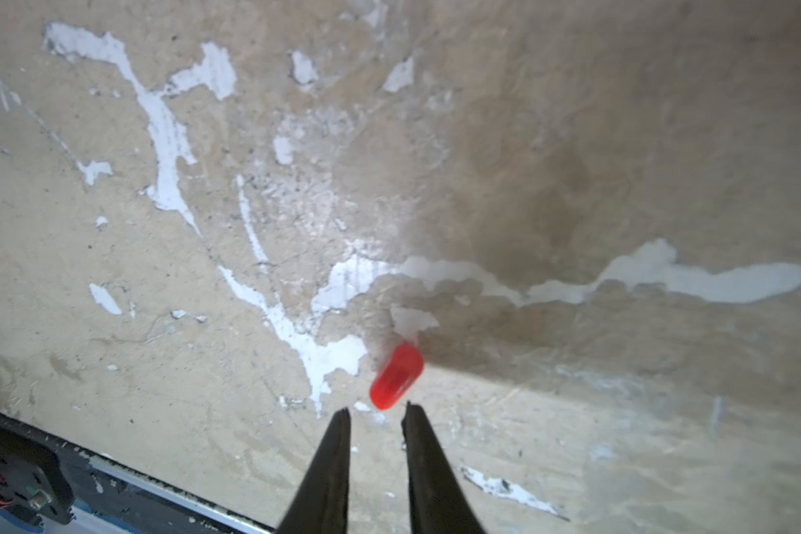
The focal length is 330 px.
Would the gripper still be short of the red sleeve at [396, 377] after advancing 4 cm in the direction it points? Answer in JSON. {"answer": false}
